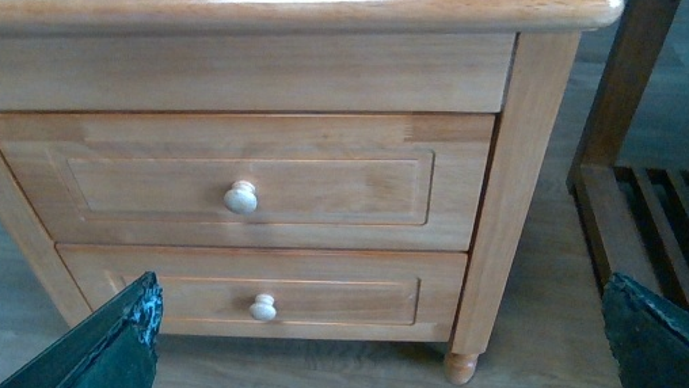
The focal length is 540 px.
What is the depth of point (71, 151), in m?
0.405
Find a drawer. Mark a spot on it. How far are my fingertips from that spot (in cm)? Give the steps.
Where the fingertips would meet: pixel (370, 285), depth ≈ 10.0 cm
Drawer: pixel (376, 181), depth ≈ 40.5 cm
Ahead = object depth - fingertip depth = 40.5 - 10.0 = 30.5 cm
Right of the fingertips ≈ 2.8 cm
Down from the fingertips ≈ -1.0 cm
Total distance = √(ahead² + right² + down²) = √(30.5² + 2.8² + (-1.0)²) = 30.6 cm
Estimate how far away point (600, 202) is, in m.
0.745
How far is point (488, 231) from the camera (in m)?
0.432
